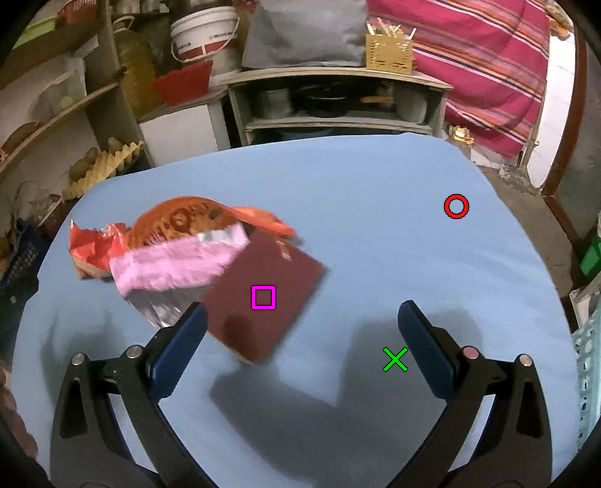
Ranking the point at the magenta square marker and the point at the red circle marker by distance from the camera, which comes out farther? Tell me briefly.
It would be the point at the red circle marker.

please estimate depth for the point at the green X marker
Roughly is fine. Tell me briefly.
5 in from the camera.

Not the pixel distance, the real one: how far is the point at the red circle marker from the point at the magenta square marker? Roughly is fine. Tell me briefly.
About 8 in, straight-line.

